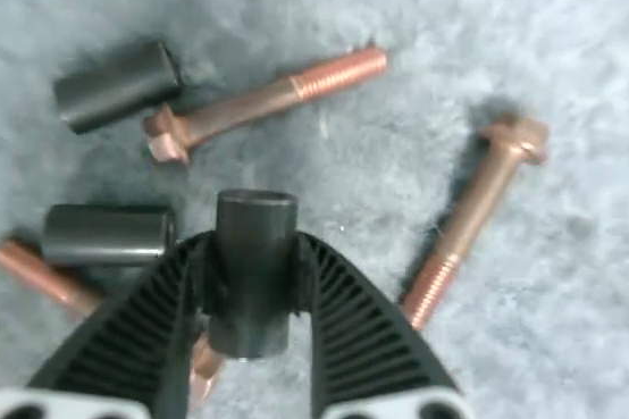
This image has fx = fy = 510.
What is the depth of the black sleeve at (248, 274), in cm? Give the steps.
True span ≈ 2.3 cm
Opposite edges: (204, 271), (298, 278)
Apparent span = sqrt((298 - 204)^2 + (278 - 271)^2) = 94 px
Depth = focal length * true span / apparent span = 510 * 2.3 / 94 = 12.5 cm
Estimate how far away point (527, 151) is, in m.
0.140
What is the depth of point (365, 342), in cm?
9.0
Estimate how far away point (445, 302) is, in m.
0.148
